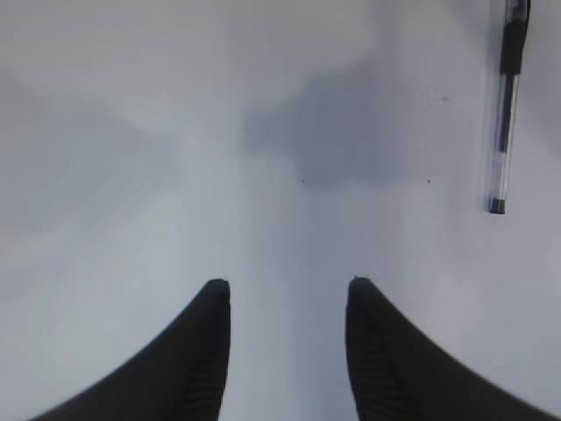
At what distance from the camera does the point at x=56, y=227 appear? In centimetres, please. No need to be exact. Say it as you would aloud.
twenty-three centimetres

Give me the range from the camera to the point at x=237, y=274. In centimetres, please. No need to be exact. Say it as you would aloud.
twenty-five centimetres

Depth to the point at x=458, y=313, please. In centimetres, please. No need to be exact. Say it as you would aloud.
twenty-seven centimetres

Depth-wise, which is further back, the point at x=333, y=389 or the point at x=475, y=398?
the point at x=333, y=389

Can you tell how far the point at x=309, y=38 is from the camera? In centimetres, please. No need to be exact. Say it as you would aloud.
twenty-five centimetres

